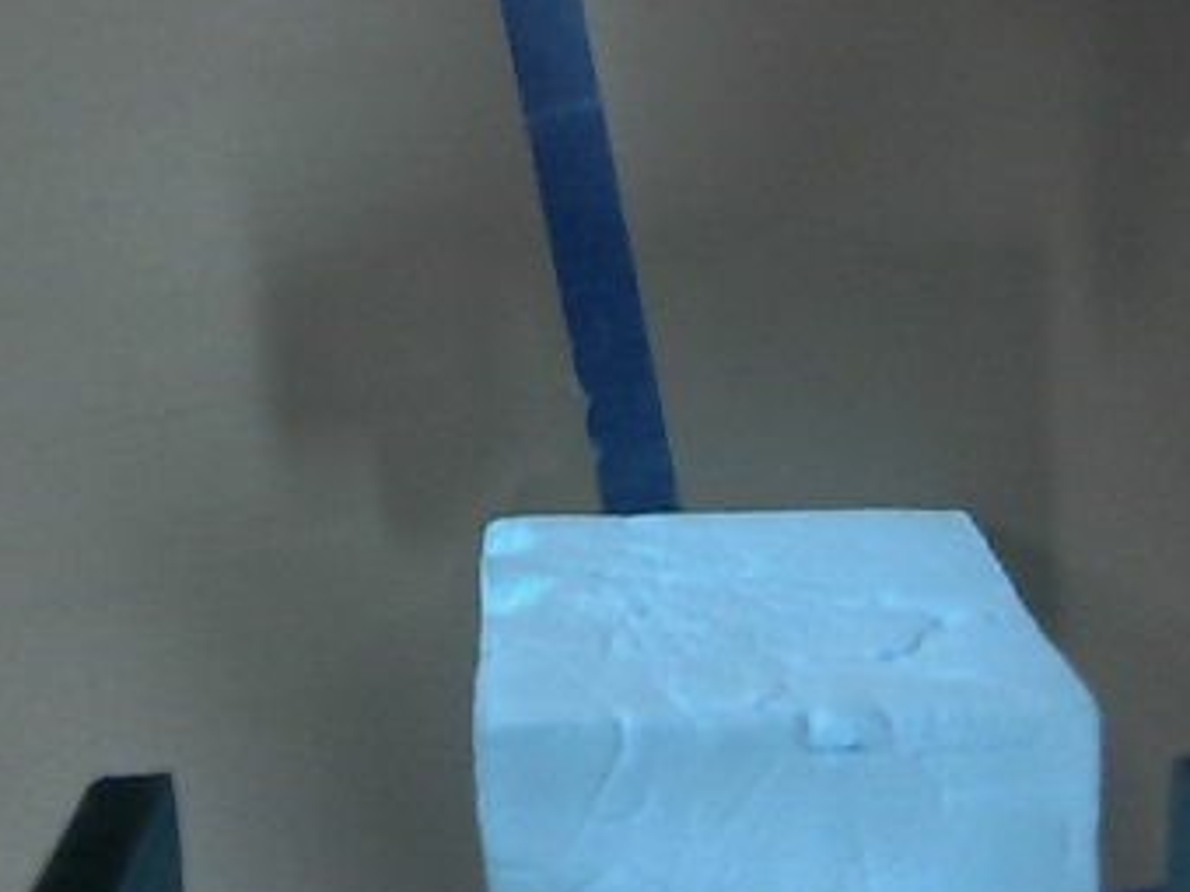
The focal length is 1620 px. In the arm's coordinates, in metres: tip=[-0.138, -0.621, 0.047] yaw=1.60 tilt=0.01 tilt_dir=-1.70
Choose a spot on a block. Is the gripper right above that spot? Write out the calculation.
Block: pixel (775, 771)
Spot straight below the gripper: (663, 801)
Offset right in the picture ~ 0.009 m
Offset up in the picture ~ 0.008 m
Picture right, in the arm's axes = (cos(yaw), sin(yaw)) = (cos(1.60), sin(1.60)) = (-0.029, 1.000)
Picture up, in the arm's axes = (-sin(yaw), cos(yaw)) = (-1.000, -0.029)
Move = offset right * picture right + offset up * picture up = 0.009 * (-0.029, 1.000) + 0.008 * (-1.000, -0.029) = (-0.008, 0.009) m
Target = tip + move = (-0.138, -0.621) + (-0.008, 0.009) = (-0.146, -0.612) m
Length of the move = sqrt((-0.008)**2 + 0.009**2) = 0.012 m
Lined up (within 0.02 m)? 0.012 < 0.02, so yes
